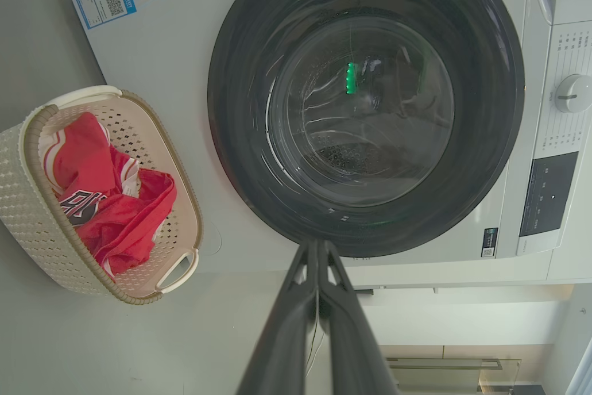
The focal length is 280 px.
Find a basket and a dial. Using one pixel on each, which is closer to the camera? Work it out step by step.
Basket: pixel (11, 176), depth: about 27.6 cm
Dial: pixel (577, 89), depth: about 42.0 cm
Depths: 27.6 < 42.0
Closer to the camera: basket
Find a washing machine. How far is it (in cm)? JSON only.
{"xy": [378, 119], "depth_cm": 50.5}
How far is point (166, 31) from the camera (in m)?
0.439
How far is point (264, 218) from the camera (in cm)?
53.2
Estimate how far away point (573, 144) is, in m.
0.468
